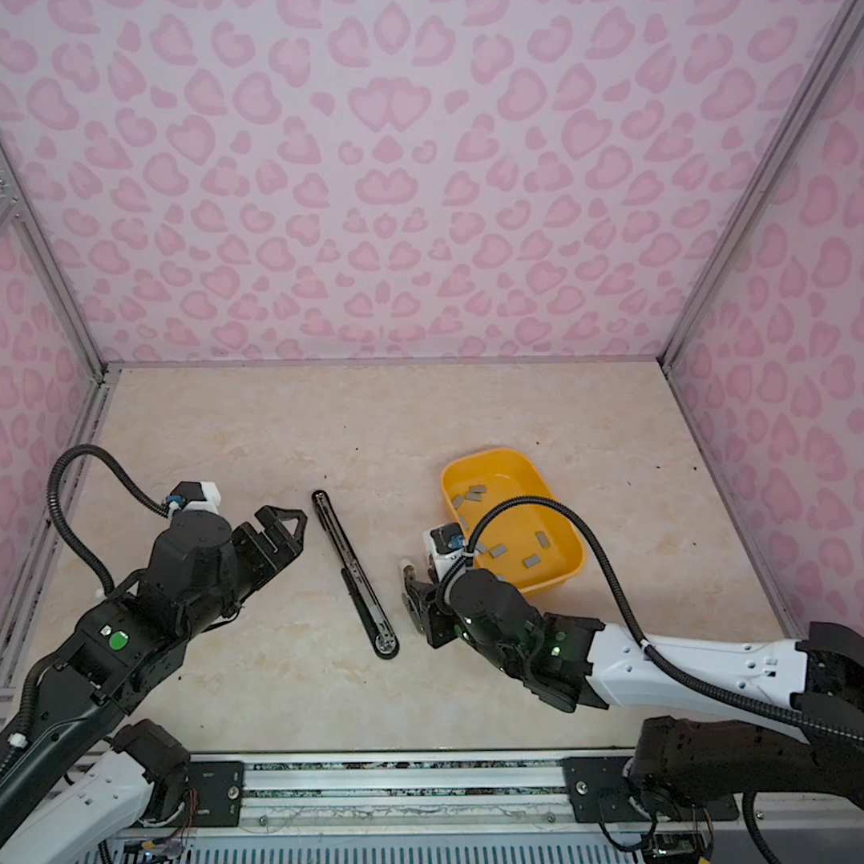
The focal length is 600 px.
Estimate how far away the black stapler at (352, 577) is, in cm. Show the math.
Opposite edges: (312, 497), (392, 657)
Real size ~ 28.0 cm
Size in the image = sqrt((392 - 312)**2 + (657 - 497)**2) = 179 px
Distance from the camera = focal length * real size / size in the image = 600 * 28.0 / 179 = 93.9 cm
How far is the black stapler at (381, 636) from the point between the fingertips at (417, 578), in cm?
10.4
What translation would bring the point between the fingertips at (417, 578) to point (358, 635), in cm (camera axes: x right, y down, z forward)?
-8.2, 9.5, 4.4
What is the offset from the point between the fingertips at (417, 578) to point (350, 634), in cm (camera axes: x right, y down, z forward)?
-9.4, 9.4, 4.5
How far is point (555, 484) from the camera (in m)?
1.05
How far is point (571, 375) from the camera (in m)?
1.22
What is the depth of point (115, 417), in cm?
116.4
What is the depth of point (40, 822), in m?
0.54
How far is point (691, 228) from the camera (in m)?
1.04
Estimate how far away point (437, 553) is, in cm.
73.3
